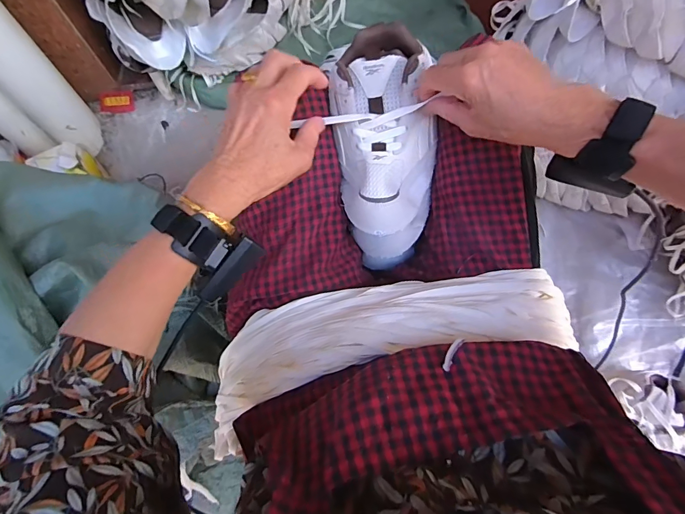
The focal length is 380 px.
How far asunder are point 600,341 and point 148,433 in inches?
30.29

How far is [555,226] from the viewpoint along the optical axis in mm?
807

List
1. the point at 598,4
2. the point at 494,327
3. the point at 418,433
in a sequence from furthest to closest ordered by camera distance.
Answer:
the point at 598,4
the point at 494,327
the point at 418,433

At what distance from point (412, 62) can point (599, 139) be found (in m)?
0.192

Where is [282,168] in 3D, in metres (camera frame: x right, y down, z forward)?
(-0.053, -0.078, 0.337)

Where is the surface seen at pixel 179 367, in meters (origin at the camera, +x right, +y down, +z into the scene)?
(-0.208, 0.141, 0.491)

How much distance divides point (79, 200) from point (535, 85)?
0.734 metres

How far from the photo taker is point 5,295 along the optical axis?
525mm

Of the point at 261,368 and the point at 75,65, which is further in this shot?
the point at 75,65

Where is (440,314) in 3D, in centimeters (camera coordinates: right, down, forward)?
(8.9, 5.2, 34.9)

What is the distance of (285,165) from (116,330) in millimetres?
185

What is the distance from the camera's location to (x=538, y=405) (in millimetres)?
261

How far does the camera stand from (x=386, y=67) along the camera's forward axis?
403 mm

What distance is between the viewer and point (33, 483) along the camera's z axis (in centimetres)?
22.2

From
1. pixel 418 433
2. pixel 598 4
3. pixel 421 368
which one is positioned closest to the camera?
pixel 418 433

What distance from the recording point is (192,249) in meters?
0.303

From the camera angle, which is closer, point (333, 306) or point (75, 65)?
point (333, 306)

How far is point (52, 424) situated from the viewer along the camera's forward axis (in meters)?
0.240

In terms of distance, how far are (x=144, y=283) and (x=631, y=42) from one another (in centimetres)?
77.1

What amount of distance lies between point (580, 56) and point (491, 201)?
0.453m

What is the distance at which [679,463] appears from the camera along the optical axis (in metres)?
0.210

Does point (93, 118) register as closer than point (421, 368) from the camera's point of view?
No

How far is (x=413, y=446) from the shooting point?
23.7cm
